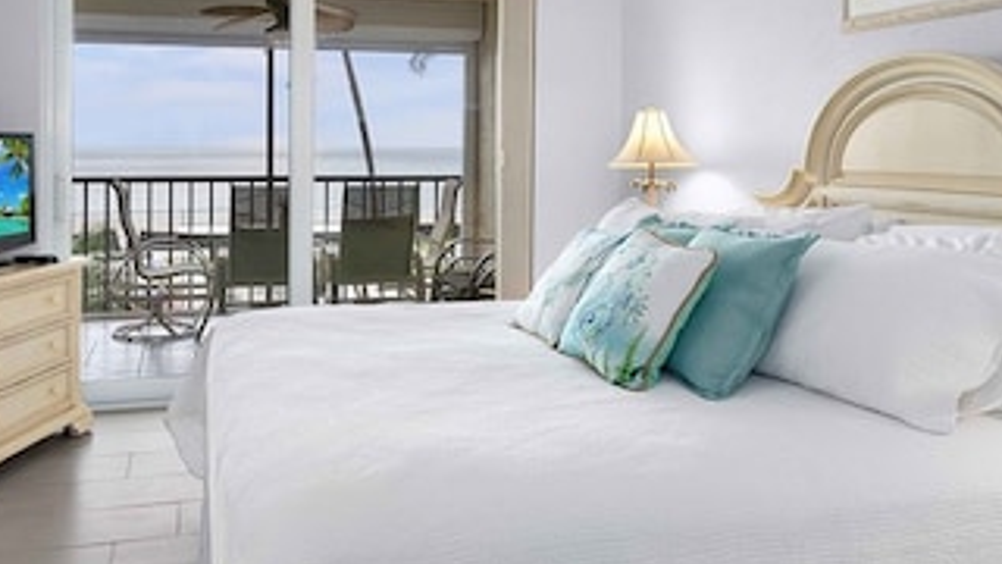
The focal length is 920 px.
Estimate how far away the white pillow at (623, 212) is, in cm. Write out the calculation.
Edge pixels: (596, 229), (643, 200)
True size ~ 18.5 cm
Size in the image = sqrt((643 - 596)**2 + (229 - 200)**2) = 55 px
Depth = focal length * true size / size in the image = 920 * 18.5 / 55 = 309.5 cm
